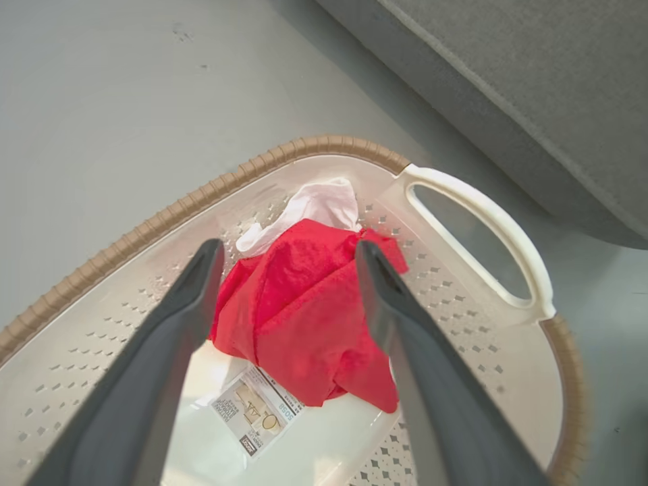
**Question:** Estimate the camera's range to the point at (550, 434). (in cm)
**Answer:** about 19.9 centimetres

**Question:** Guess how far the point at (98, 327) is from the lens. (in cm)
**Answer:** about 16.6 centimetres

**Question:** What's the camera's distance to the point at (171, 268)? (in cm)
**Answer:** about 18.8 centimetres

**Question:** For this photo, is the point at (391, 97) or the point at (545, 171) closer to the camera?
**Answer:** the point at (545, 171)

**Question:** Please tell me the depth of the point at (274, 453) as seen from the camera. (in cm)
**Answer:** about 28.6 centimetres

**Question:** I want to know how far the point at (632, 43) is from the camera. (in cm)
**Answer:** about 21.1 centimetres

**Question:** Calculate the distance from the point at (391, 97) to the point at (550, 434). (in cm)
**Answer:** about 37.4 centimetres

